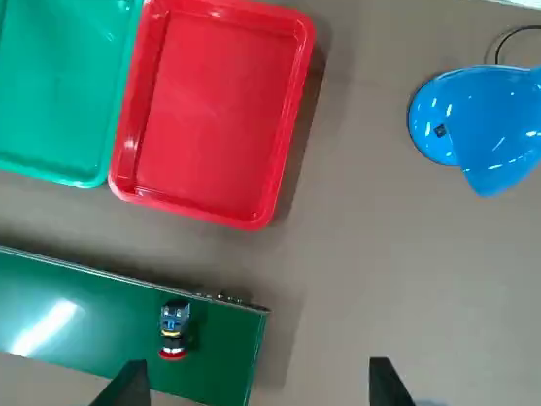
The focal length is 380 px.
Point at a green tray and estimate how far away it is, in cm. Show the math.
Location: (43, 309)
Edge pixels: (97, 374), (120, 276)
Apparent span = sqrt((120 - 97)^2 + (374 - 276)^2) = 101 px
Real span ≈ 15.3 cm
Distance from the camera = focal length * real span / apparent span = 380 * 15.3 / 101 = 57.6 cm
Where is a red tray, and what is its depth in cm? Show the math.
Location: (219, 66)
Edge pixels: (127, 87), (293, 125)
Apparent span = sqrt((293 - 127)^2 + (125 - 87)^2) = 170 px
Real span ≈ 26.0 cm
Distance from the camera = focal length * real span / apparent span = 380 * 26.0 / 170 = 58.1 cm
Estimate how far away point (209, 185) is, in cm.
59.7
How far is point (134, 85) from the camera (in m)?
0.568
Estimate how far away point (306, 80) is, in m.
0.581
